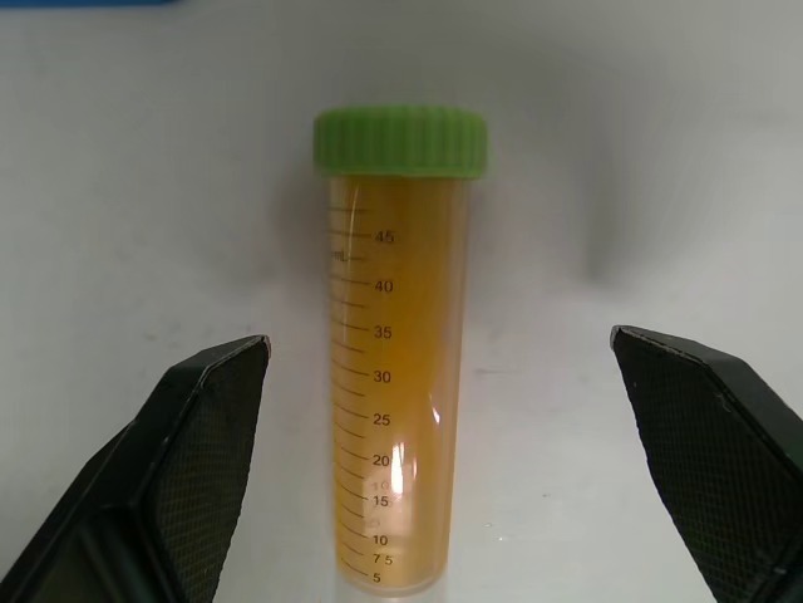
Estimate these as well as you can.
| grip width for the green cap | 0.5 inches. |
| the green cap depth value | 3.5 inches. |
